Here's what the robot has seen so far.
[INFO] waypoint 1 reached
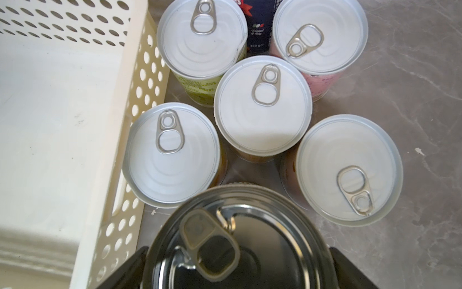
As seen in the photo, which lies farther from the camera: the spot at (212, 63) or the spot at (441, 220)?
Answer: The spot at (441, 220).
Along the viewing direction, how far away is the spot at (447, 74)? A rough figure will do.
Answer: ~0.20 m.
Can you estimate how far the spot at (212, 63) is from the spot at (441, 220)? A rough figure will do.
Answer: ~0.26 m.
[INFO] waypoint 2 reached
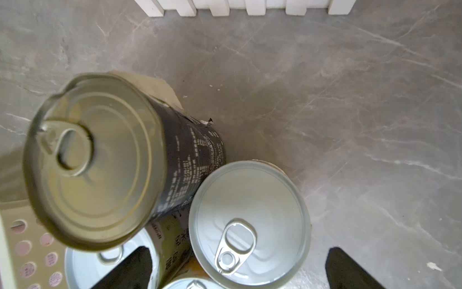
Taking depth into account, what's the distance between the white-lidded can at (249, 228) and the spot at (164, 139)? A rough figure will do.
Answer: ~0.07 m.
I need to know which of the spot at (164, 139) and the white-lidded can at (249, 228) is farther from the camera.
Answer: The white-lidded can at (249, 228).
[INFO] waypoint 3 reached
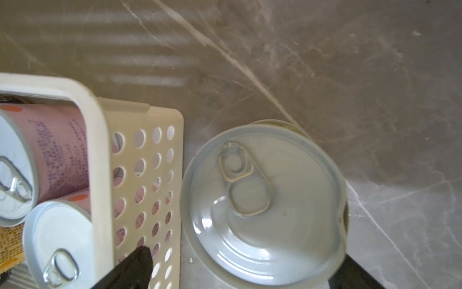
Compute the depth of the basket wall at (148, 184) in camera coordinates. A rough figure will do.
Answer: ~0.11 m.
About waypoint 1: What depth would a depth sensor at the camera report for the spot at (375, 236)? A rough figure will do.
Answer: ~0.18 m.
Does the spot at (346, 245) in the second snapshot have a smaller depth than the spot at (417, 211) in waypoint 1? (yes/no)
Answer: Yes.
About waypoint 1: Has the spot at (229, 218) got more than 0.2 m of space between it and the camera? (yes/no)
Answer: No.
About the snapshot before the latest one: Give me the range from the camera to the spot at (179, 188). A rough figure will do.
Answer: ~0.09 m.
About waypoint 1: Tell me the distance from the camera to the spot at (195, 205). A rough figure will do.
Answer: ~0.09 m.
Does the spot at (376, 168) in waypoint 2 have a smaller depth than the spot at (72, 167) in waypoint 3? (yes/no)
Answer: No.
